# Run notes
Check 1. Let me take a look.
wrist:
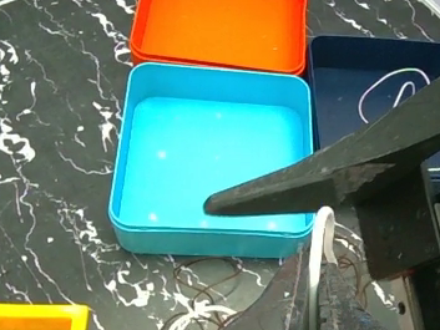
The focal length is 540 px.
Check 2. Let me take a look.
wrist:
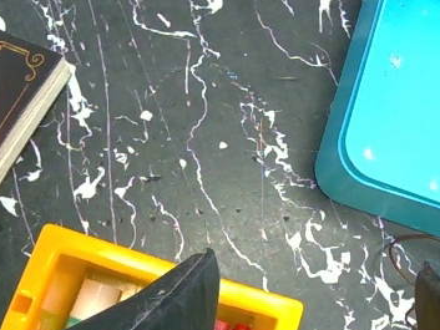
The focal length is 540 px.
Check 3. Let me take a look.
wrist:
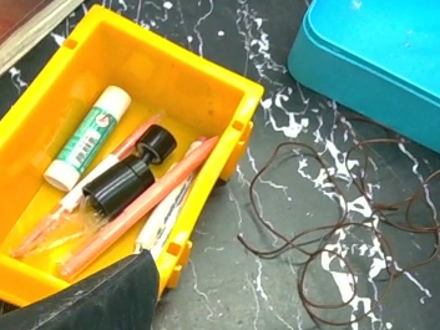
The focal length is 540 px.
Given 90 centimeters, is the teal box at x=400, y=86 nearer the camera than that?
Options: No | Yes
Yes
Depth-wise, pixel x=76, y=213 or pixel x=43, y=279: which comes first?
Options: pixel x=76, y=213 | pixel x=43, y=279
pixel x=43, y=279
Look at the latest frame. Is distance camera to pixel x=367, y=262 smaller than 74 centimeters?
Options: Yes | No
Yes
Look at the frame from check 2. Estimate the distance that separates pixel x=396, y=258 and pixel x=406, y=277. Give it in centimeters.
1.4 centimeters
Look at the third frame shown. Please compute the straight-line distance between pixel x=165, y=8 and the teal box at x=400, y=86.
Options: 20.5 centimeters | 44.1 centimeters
20.5 centimeters
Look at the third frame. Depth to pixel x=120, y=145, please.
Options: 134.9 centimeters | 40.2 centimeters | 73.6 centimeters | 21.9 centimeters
40.2 centimeters
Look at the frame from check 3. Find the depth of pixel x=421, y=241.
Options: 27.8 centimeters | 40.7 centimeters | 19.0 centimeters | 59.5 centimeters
40.7 centimeters
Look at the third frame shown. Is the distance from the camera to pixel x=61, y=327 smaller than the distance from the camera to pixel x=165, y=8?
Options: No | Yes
Yes
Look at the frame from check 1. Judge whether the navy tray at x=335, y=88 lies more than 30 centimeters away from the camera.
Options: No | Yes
Yes
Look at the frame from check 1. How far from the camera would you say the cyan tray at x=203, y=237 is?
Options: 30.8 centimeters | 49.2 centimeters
49.2 centimeters
